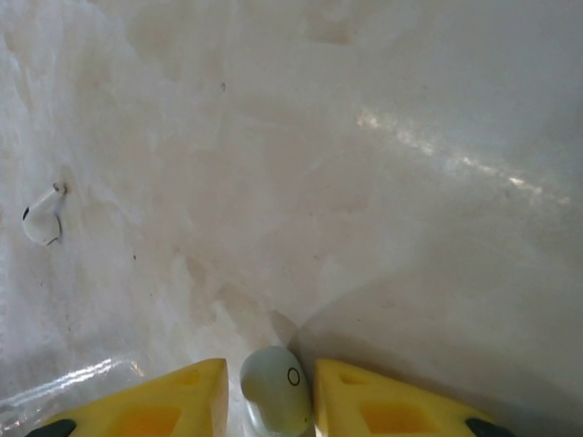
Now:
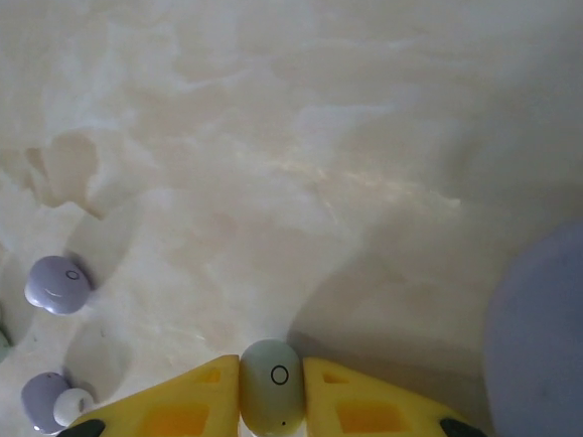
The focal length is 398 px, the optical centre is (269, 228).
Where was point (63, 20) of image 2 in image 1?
[408, 185]
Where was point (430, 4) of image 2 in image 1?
out of view
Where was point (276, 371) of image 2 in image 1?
moved
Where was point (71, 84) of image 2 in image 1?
[393, 285]
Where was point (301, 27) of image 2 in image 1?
out of view
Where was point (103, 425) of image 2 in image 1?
on the gripper
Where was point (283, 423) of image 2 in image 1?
moved
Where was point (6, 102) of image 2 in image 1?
[252, 231]
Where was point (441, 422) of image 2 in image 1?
on the gripper
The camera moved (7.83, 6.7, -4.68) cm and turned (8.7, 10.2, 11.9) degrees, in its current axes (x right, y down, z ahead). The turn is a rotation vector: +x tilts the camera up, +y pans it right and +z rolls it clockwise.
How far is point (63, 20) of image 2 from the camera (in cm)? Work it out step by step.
Same point in image 1: (408, 185)
Lens distortion: small
With the camera's turn undone = (408, 185) rotated by (-8.7, -10.2, -11.9) degrees = (327, 227)
Parallax in x = 327 - 63 = 264 px
Pixels from centre = 327 - 269 = 58 px
Depth = (focal length · move right - pixels from centre · move ahead) / parallax = (398 · 7.83 - 58 · (-4.68)) / 264 = (3116.34 - (-271.44)) / 264 = 3387.78 / 264 = 12.8 cm
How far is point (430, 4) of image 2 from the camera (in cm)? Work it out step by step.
Same point in image 1: out of view, so can't triangulate
Depth ≈ 7.5 cm
